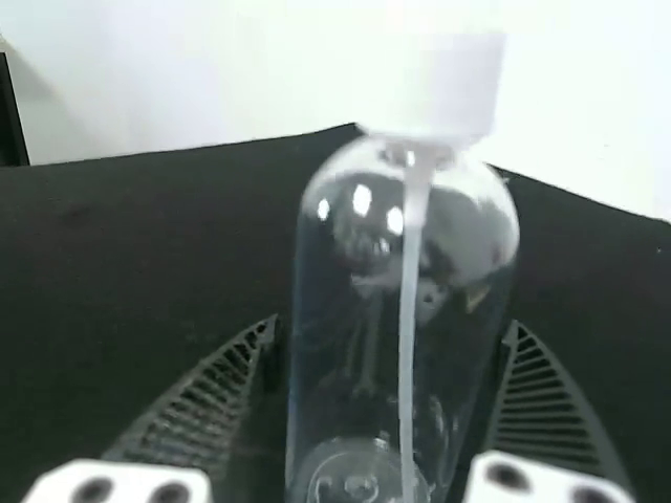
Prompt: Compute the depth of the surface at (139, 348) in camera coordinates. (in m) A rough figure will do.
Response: The camera is 0.18 m from the surface at (139, 348).

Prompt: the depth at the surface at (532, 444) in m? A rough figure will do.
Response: The depth is 0.08 m.

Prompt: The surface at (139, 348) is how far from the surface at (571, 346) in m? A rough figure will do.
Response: They're about 0.18 m apart.

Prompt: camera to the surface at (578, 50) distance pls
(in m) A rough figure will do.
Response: Roughly 0.35 m.

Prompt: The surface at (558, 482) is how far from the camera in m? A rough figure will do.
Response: 0.08 m or so.

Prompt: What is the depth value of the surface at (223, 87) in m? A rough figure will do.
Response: 0.72 m from the camera.

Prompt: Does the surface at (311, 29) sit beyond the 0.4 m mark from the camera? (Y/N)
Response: Y

